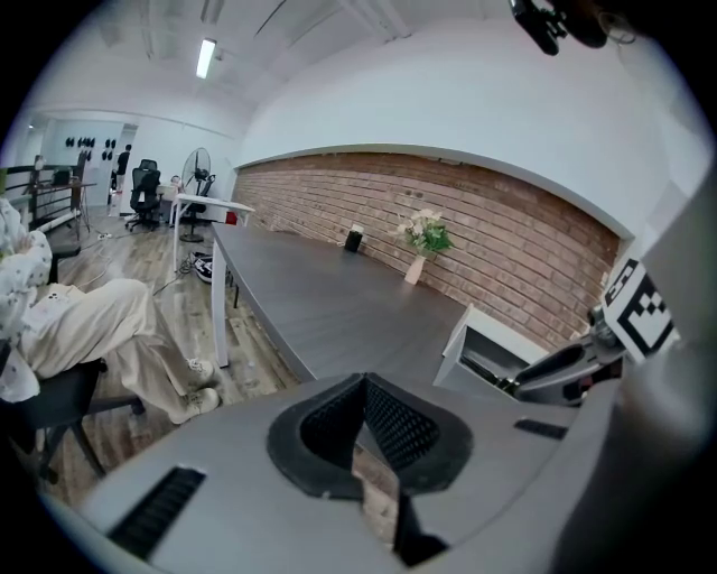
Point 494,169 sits 57.2 cm from the camera.
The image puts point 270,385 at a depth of 78.7 cm.
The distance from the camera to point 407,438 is 6.3 cm.
